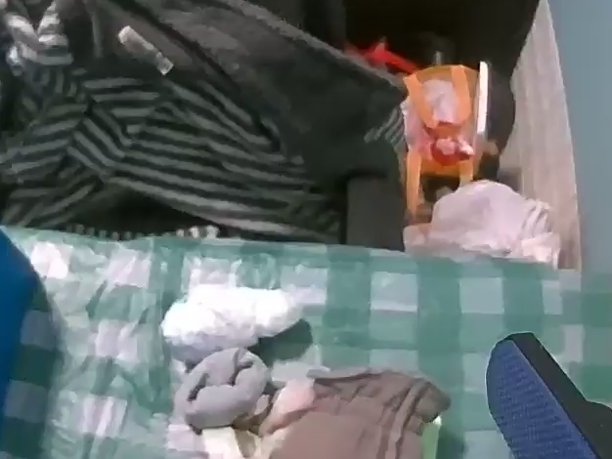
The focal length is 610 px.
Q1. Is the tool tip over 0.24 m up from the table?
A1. Yes.

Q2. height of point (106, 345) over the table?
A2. 0.000 m.

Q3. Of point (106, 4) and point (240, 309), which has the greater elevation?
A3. Point (106, 4).

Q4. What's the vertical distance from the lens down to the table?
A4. 0.429 m.

